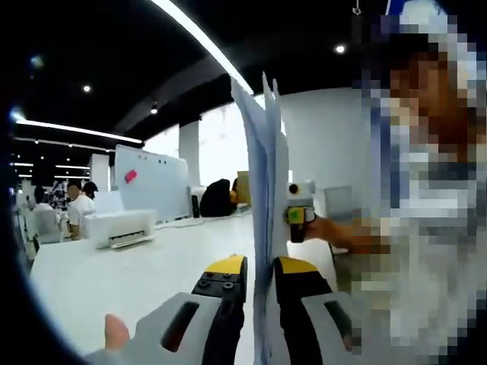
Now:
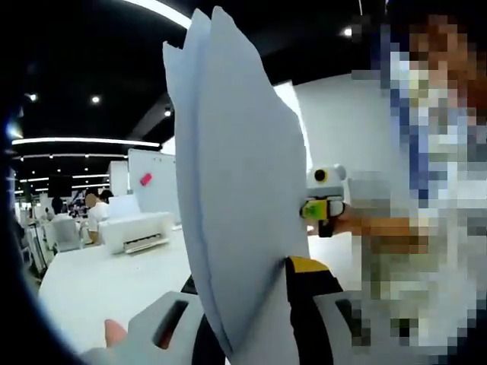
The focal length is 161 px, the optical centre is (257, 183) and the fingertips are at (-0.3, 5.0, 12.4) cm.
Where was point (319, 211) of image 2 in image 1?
[298, 216]
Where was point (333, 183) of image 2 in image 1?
[305, 196]
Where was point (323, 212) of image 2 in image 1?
[301, 217]
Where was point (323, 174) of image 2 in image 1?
[296, 188]
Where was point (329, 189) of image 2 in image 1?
[302, 201]
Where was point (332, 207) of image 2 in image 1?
[307, 214]
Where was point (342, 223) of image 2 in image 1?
[312, 230]
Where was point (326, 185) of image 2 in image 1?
[299, 197]
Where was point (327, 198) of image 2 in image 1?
[303, 207]
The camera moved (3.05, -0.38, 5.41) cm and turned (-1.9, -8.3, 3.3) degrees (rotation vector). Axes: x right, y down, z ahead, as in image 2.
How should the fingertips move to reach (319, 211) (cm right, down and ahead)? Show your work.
Same point in image 1: (298, 216)
Lens distortion: small
With the camera's turn undone = (298, 216) rotated by (1.9, 8.3, -3.3) degrees = (325, 209)
Parallax in x = 325 − 319 = 6 px, too small to triangulate
Depth ≈ 21.0 cm
Right of the camera ≈ 8.5 cm
Down from the camera ≈ 3.9 cm
From the fingertips = (right, down, depth) − fingertips = (8.5, 3.9, 21.0) − (-0.3, 5.0, 12.4) = (8.8, -1.1, 8.6) cm
Would closing now pinch that exact spot? no
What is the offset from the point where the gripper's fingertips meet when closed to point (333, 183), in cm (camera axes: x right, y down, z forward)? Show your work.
Same point in image 1: (305, 196)
Lens distortion: small
With the camera's turn undone = (305, 196) rotated by (1.9, 8.3, -3.3) degrees = (332, 188)
Parallax in y = 188 − 183 = 5 px, too small to triangulate
Depth ≈ 28.7 cm
Right of the camera ≈ 14.7 cm
Down from the camera ≈ 0.0 cm
From the fingertips = (right, down, depth) − fingertips = (14.7, 0.0, 28.7) − (-0.3, 5.0, 12.4) = (15.0, -5.0, 16.3) cm
Would closing now pinch that exact spot? no
